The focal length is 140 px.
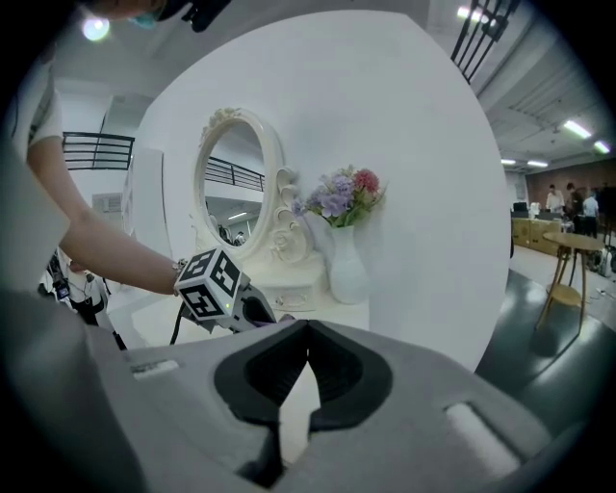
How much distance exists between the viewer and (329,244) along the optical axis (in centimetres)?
46.8

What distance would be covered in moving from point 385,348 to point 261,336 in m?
0.069

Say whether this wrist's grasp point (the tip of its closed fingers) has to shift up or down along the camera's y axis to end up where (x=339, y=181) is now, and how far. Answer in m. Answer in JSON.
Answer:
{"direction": "up", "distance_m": 0.191}

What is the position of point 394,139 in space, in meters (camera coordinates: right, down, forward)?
(0.249, -0.318, 0.334)

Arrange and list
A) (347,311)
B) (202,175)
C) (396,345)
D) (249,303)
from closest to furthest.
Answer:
(396,345) < (249,303) < (347,311) < (202,175)

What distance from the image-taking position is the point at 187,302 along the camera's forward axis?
157 millimetres

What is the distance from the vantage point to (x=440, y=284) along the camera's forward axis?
36.1cm

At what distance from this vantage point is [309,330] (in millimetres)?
93

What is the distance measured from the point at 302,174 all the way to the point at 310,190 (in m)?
0.060

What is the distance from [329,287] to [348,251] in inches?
5.47

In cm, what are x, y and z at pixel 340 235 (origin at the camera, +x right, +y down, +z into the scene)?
(7.7, -2.9, 35.6)

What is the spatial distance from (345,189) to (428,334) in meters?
0.576

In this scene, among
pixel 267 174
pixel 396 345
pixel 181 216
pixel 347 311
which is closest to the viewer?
pixel 396 345

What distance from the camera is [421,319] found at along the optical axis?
39.5cm

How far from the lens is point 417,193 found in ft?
1.131

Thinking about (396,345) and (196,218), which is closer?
(396,345)

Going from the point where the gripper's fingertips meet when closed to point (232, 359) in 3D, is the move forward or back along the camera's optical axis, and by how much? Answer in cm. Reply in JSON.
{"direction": "back", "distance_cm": 5.6}

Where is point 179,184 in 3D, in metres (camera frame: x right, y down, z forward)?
(-0.856, -0.414, 0.724)

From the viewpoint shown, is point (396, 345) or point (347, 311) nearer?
point (396, 345)

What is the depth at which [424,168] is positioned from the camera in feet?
1.057

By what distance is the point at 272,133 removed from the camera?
1.438ft

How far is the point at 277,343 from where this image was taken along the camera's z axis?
69 millimetres

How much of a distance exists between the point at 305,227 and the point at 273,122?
0.427 meters

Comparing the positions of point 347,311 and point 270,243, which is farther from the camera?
point 270,243

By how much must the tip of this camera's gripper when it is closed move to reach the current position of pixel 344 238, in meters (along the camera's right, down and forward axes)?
(0.093, -0.075, 0.249)

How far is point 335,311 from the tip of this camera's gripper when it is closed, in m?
0.275

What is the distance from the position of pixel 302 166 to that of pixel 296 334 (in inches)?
19.07
